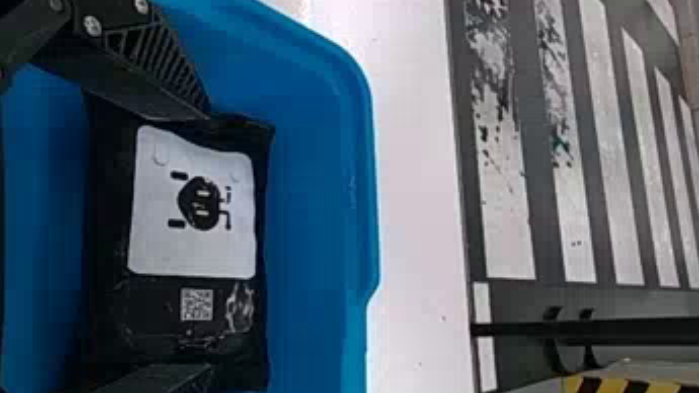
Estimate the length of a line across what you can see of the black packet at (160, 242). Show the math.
Physical size ≈ 7.3 cm
Endpoints: (89, 241), (261, 244)
Apparent size = sqrt((261 - 89)^2 + (244 - 241)^2) = 172 px
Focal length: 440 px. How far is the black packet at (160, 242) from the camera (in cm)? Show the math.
Depth = focal length * physical size / apparent size = 440 * 7.3 / 172 = 18.7 cm
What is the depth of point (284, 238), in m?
0.227
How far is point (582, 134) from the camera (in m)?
2.770
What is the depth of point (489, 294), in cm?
176.1
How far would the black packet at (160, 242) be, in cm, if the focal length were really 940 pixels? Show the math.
Depth = focal length * physical size / apparent size = 940 * 7.3 / 172 = 39.9 cm
